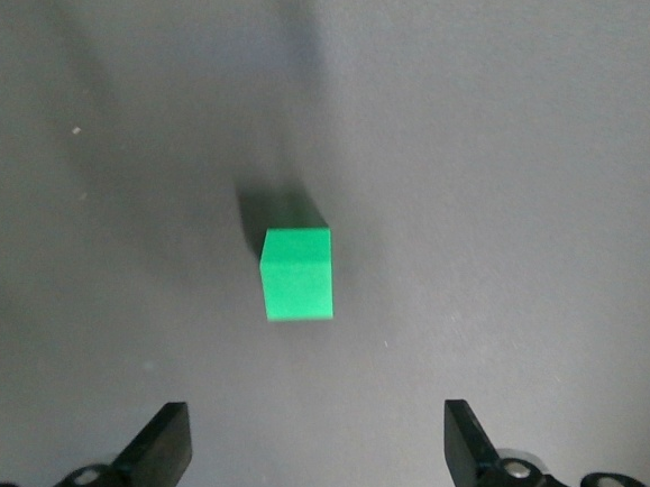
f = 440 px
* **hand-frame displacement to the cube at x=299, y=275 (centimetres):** 1.3 to the left / 5.3 up / 5.3 forward
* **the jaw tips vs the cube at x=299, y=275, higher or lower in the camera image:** lower
